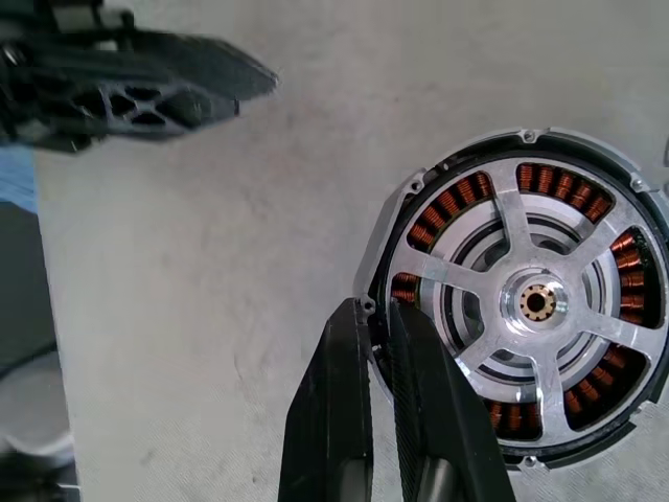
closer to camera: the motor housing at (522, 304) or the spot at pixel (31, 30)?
The motor housing at (522, 304)
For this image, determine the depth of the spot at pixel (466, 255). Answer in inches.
Roughly 4.0 inches
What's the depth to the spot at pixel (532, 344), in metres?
Roughly 0.094 metres
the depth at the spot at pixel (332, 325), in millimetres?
Roughly 84 millimetres
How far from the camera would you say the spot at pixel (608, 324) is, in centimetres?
Roughly 9.3 centimetres
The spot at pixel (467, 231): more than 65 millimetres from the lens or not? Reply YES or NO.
YES
